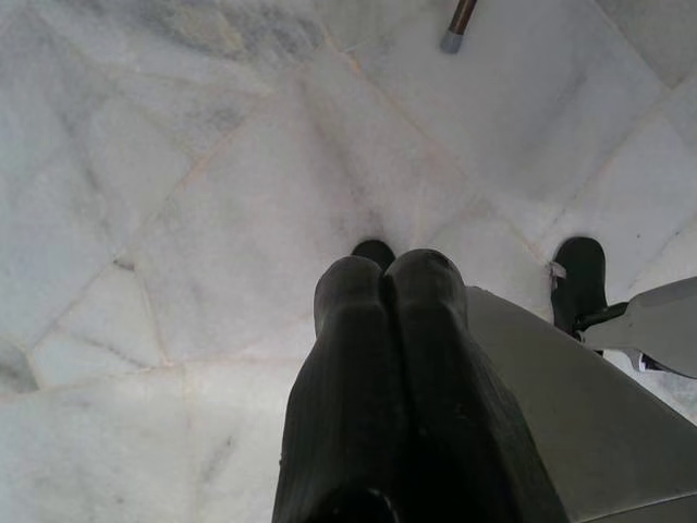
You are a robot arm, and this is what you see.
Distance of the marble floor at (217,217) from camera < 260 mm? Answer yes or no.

No

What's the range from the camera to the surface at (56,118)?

584 mm

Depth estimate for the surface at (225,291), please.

603 mm

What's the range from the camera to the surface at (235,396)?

617 mm

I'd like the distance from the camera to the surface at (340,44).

570 mm

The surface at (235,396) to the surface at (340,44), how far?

491 mm

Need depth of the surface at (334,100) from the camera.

576 mm

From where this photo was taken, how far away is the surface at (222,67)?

573 mm

